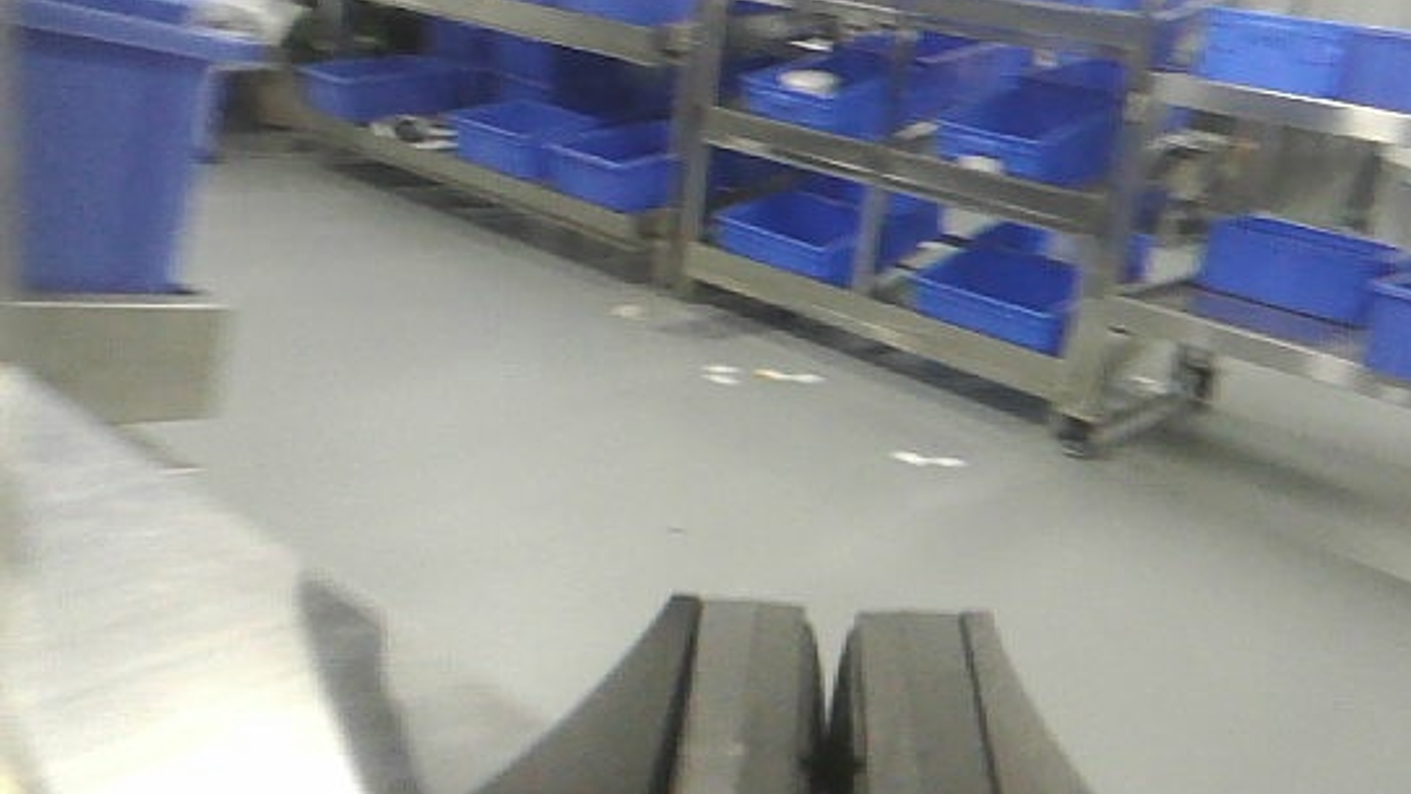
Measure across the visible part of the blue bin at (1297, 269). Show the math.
Real size ≈ 17.9 cm
Opposite edges: (1288, 307), (1309, 227)
Size in pixels = sqrt((1309 - 1288)^2 + (307 - 227)^2) = 83 px
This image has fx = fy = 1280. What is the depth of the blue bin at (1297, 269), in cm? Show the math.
Distance from the camera = focal length * real size / size in pixels = 1280 * 17.9 / 83 = 276.0 cm
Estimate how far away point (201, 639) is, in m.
0.39
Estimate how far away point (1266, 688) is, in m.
2.00
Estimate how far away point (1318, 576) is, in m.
2.38
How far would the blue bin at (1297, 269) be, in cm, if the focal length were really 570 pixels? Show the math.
Distance from the camera = focal length * real size / size in pixels = 570 * 17.9 / 83 = 122.9 cm
